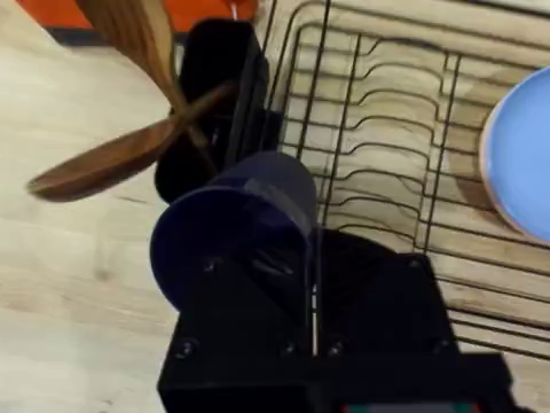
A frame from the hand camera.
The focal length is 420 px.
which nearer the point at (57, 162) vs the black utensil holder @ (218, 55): the black utensil holder @ (218, 55)
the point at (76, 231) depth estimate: 465 millimetres
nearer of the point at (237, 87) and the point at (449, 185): the point at (237, 87)
